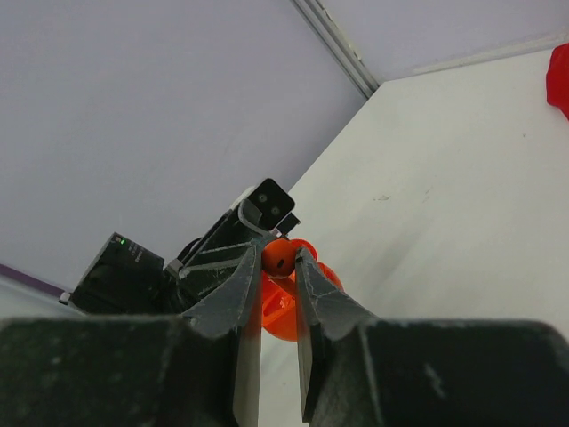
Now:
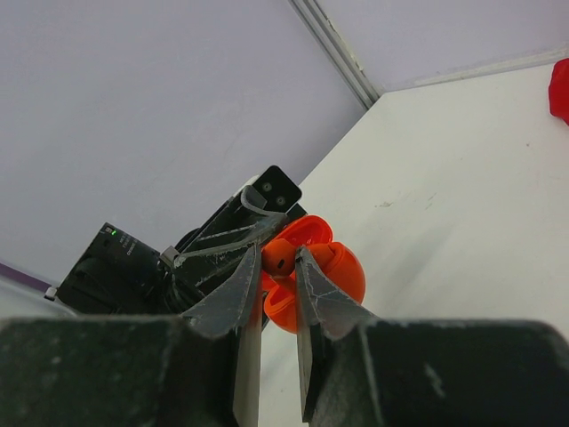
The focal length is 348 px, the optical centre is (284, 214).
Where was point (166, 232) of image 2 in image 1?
[170, 230]
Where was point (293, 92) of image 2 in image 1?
[291, 86]
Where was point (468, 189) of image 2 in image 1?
[465, 183]
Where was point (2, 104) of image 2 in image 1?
[4, 111]
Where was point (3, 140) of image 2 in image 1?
[7, 147]
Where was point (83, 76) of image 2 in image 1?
[80, 79]
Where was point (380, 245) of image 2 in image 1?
[377, 241]
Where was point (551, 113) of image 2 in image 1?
[548, 102]
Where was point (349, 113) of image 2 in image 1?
[349, 103]
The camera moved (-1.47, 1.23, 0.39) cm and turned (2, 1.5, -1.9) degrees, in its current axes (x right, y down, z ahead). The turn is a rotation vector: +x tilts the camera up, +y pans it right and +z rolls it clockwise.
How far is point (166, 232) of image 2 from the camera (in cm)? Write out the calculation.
Match in image 1: (170, 230)
Lens distortion: small
With the camera's turn undone = (170, 230) rotated by (-2, -1.5, 1.9) degrees = (159, 238)
Disparity in x = 159 - 166 = -7 px, too small to triangulate
Estimated depth: about 68.1 cm
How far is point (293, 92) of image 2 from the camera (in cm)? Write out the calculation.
Match in image 1: (291, 86)
Lens distortion: small
With the camera's turn undone = (291, 86) rotated by (-2, -1.5, 1.9) degrees = (286, 100)
Disparity in y = 100 - 92 = 8 px, too small to triangulate
Estimated depth: about 71.7 cm
